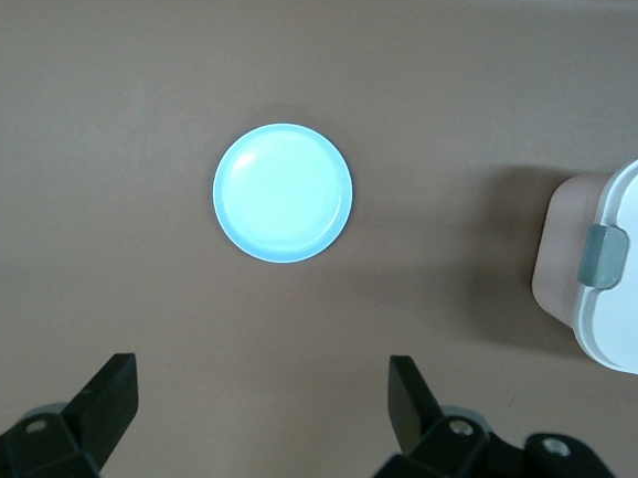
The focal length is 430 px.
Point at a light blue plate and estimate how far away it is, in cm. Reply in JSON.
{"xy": [282, 191], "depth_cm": 58.4}
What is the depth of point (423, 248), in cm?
59.6
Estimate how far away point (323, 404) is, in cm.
61.7
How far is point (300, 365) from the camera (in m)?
0.612
